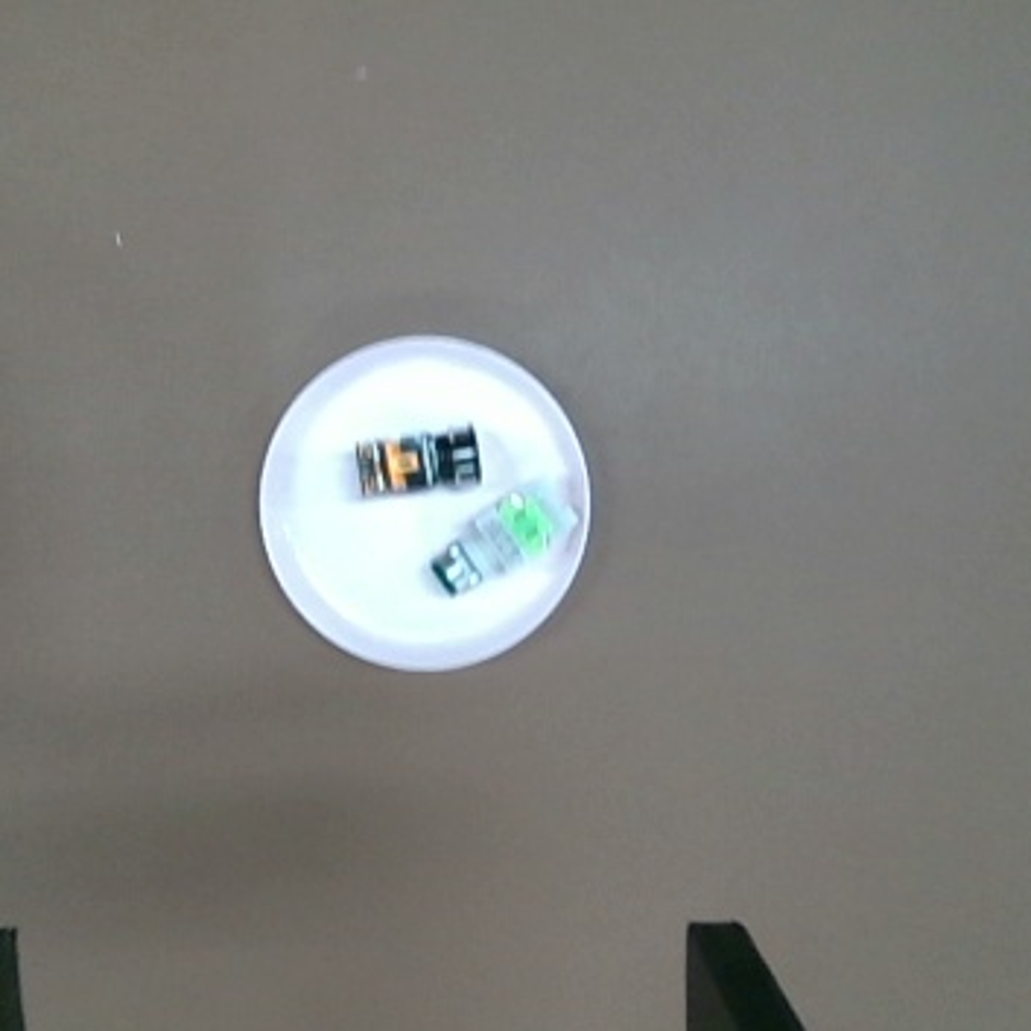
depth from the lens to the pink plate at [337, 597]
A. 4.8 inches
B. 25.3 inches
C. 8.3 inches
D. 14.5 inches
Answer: B
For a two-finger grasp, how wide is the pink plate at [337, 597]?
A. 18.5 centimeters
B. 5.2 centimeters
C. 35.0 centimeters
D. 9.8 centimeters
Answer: A
